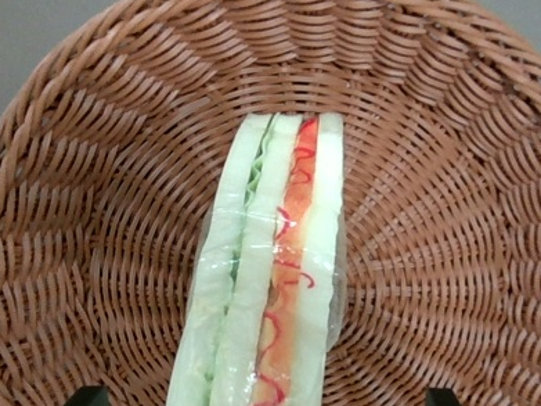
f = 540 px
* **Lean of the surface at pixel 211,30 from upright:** 30 deg
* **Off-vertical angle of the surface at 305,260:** 50 deg
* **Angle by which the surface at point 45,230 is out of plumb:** 30 deg
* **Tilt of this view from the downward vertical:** 7 deg
